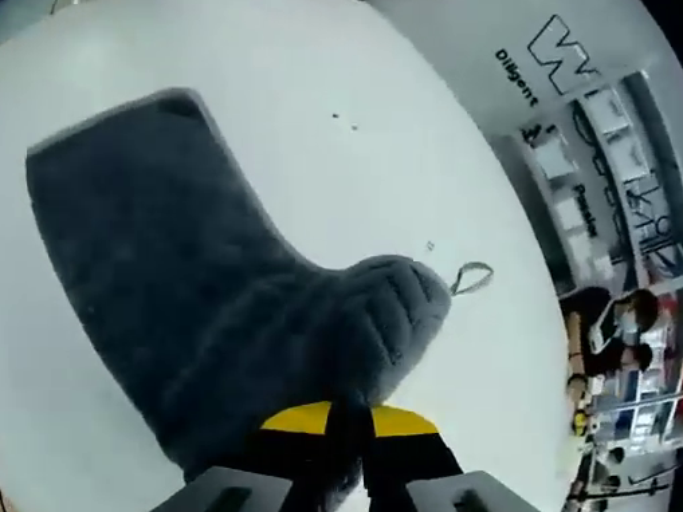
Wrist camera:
What's the 3D distance the point at column 583, row 270 to the point at column 220, row 430? Reply in plain English.
Answer: About 235.2 centimetres, straight-line.
If I'm looking through this camera, how far away is the point at column 125, row 280? Reply in plain English.
Answer: Close to 14.7 centimetres.
Q: distance between the point at column 454, row 160 and the point at column 125, row 280? Reply in plain English.
Answer: Around 56.7 centimetres, point to point.
How far back from the lens is the point at column 220, row 430? Reply in plain English.
Answer: 13.6 centimetres from the camera.
which of the point at column 230, row 75 and the point at column 583, row 270 does the camera see from farther away
Reply in plain English.
Answer: The point at column 583, row 270 is the more distant one.
